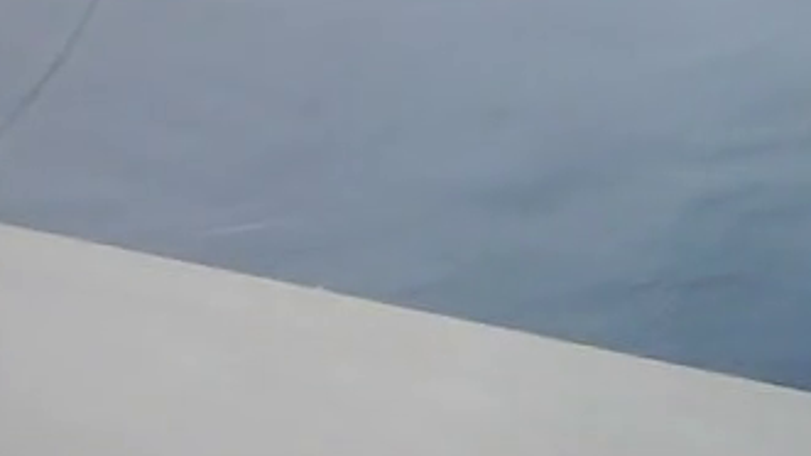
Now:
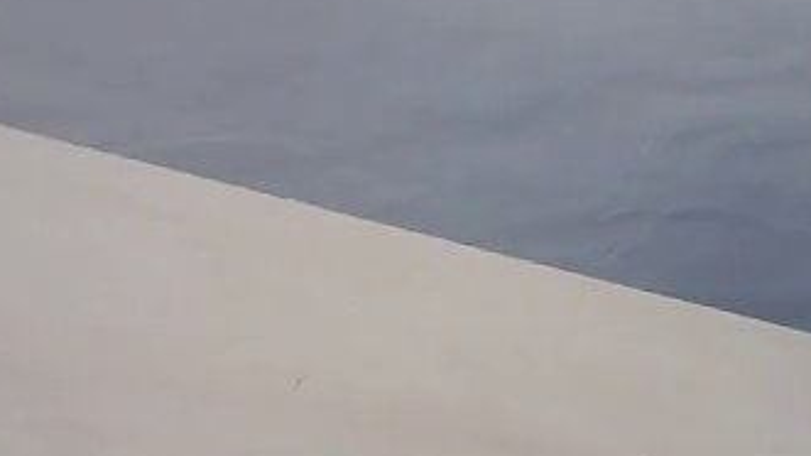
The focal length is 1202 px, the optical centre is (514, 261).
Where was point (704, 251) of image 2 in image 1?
[729, 319]
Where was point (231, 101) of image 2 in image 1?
[256, 193]
